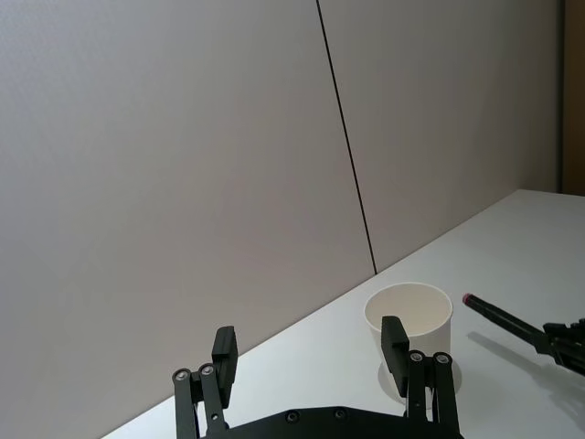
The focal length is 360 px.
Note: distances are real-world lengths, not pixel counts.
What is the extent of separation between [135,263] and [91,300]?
63mm

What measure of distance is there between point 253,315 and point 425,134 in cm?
42.1

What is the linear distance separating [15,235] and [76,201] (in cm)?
6.6

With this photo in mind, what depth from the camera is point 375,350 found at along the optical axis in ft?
1.539

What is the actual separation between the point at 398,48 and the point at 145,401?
0.635 metres

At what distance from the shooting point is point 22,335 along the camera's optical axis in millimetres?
394

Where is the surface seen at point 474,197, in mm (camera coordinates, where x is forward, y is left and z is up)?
(728, -367, 35)

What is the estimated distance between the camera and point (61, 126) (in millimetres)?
377

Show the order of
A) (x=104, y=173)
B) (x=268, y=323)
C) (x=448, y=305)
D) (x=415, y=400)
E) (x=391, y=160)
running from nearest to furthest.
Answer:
(x=415, y=400), (x=448, y=305), (x=104, y=173), (x=268, y=323), (x=391, y=160)

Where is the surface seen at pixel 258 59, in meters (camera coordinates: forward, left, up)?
(0.468, 0.046, 0.201)

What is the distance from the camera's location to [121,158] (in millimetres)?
412

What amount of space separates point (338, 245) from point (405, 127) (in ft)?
0.751

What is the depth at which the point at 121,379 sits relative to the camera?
1.496 feet

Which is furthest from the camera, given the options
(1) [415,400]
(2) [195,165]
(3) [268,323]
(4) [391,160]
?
(4) [391,160]

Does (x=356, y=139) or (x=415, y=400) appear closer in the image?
(x=415, y=400)

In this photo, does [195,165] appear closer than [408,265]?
Yes

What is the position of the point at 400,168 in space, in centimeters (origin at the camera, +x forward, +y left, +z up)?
(61.8, -18.4, 7.8)

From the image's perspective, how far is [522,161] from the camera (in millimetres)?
778

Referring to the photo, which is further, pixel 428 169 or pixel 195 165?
pixel 428 169

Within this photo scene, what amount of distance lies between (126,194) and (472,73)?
618 mm

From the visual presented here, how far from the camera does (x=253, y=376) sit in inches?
18.90

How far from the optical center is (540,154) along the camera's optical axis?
805 millimetres

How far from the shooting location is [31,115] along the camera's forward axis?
36.3 cm
